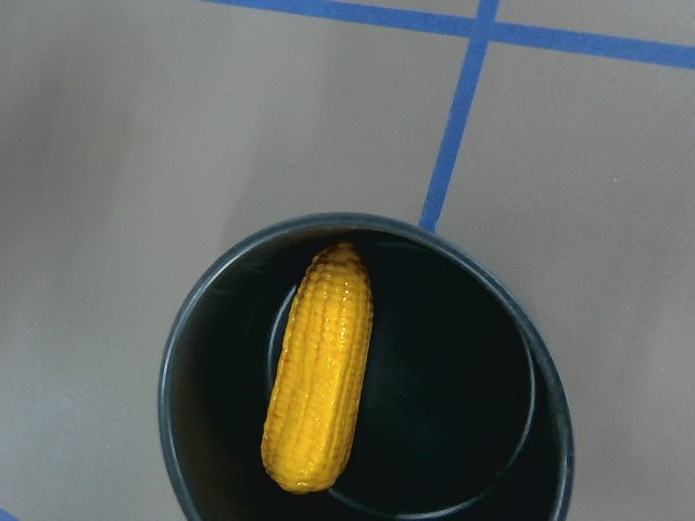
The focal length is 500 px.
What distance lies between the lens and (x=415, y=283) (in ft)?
0.904

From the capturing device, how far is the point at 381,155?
281 mm

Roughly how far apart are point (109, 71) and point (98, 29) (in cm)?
3.0

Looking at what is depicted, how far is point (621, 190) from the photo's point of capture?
244 millimetres

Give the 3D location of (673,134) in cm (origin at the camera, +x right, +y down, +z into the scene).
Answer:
(15.4, -5.9, 23.6)

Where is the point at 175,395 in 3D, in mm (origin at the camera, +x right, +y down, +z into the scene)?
(-81, 64, 235)

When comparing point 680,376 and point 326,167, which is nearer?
point 680,376

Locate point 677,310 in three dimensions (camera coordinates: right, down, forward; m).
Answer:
(0.157, 0.025, 0.238)

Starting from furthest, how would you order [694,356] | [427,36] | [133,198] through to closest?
[133,198] → [427,36] → [694,356]

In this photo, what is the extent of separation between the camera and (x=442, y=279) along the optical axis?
0.271 meters

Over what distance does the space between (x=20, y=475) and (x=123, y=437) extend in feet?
0.358

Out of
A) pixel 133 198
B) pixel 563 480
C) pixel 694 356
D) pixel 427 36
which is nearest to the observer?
pixel 563 480

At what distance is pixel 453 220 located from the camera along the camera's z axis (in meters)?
0.270

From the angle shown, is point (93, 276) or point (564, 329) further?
point (93, 276)

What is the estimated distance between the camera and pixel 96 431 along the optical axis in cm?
35.5

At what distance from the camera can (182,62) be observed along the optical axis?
321 millimetres

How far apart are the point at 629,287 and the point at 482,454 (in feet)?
0.375

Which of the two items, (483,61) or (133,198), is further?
(133,198)

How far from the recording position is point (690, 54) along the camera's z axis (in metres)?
0.233

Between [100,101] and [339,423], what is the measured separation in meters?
0.269

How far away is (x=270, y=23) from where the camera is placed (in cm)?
30.1

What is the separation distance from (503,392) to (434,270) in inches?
2.88

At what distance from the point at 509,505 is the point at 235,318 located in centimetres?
16.8
